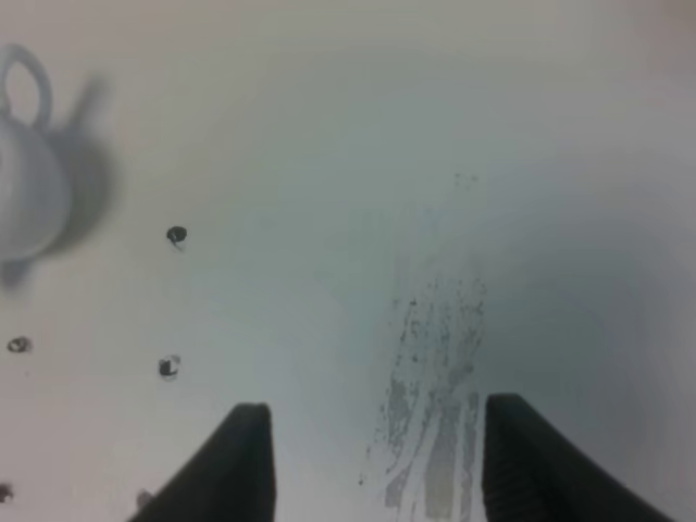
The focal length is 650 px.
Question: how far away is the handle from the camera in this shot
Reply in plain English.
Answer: About 37.8 cm.

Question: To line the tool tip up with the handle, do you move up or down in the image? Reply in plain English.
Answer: Up, toward the handle.

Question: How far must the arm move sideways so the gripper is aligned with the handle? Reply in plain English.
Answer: That's 18.7 cm left.

